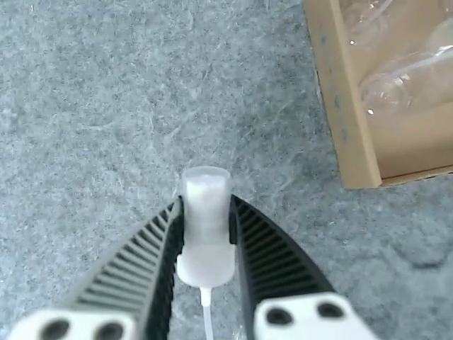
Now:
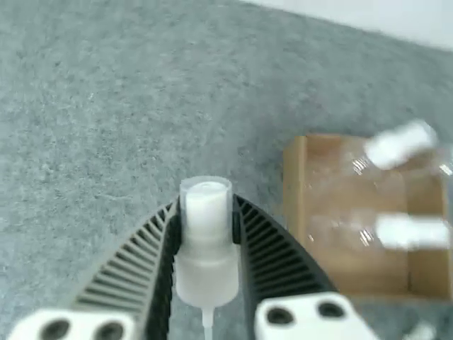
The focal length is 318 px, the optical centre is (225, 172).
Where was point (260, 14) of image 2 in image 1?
out of view
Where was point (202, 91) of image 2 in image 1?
out of view
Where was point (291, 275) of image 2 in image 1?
on the gripper
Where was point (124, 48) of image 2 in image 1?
out of view
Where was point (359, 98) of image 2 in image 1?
out of view
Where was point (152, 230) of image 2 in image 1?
on the gripper
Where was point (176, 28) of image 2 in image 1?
out of view
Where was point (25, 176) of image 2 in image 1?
out of view
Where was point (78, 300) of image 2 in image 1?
on the gripper
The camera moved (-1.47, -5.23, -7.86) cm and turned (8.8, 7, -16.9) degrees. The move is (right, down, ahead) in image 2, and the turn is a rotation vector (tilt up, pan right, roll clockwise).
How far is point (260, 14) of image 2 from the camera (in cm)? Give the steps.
In image 1: out of view, so can't triangulate
Depth ≈ 43.2 cm
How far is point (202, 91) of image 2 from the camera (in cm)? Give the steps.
In image 1: out of view, so can't triangulate
Depth ≈ 39.7 cm
